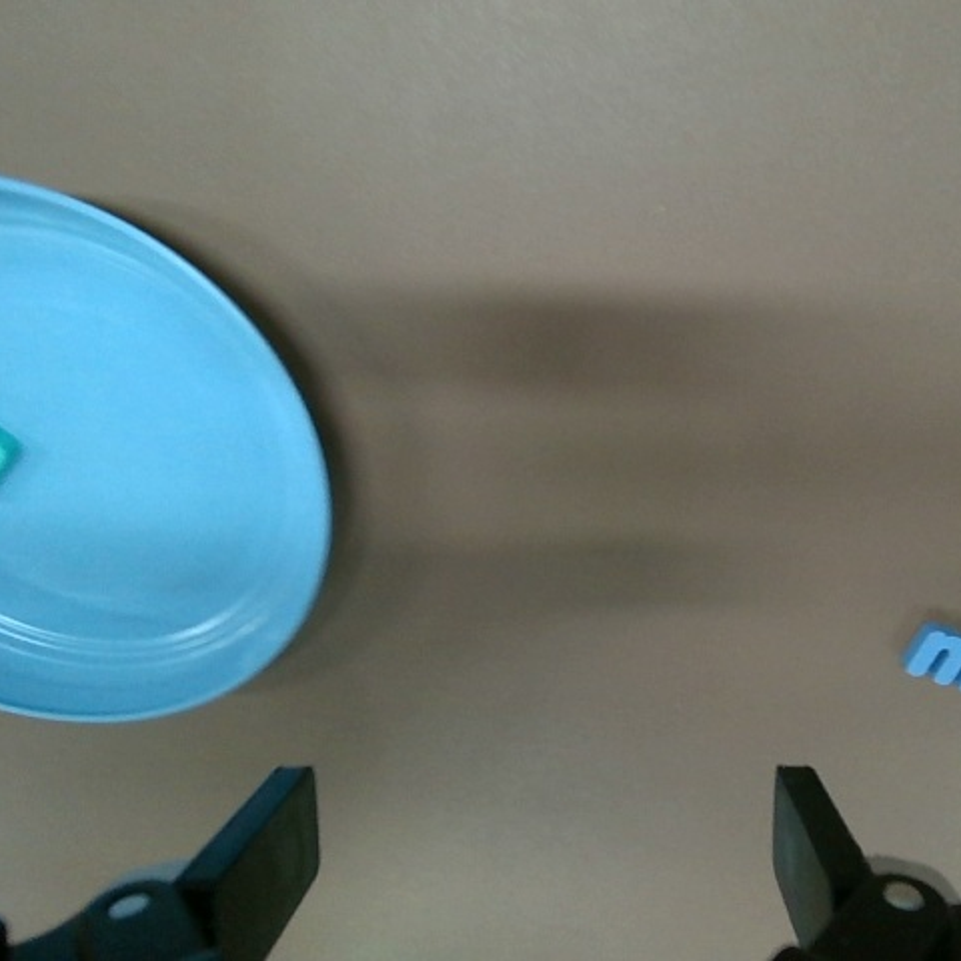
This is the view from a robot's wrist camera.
The distance from the fingertips to the blue plate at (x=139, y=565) is 21.3 cm.
